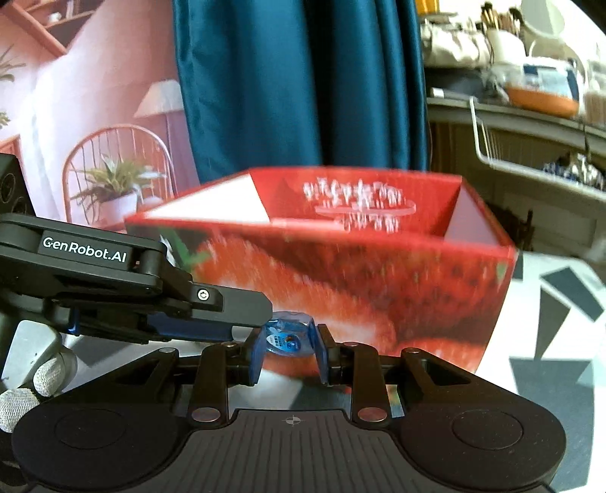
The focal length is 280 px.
Input: 40 cm — is the spot at pixel (x=82, y=153) closer than that to the camera?
Output: No.
Input: Depth reading at the spot at pixel (x=203, y=197)?
Output: Roughly 32.6 cm.
Input: For my depth test, please say which of the spot at pixel (x=53, y=229) and the spot at pixel (x=466, y=297) is the farther object.
Output: The spot at pixel (x=466, y=297).
Input: Work out how far the spot at pixel (x=309, y=328) is from the camera's viewpoint.
Output: Roughly 14.4 cm.
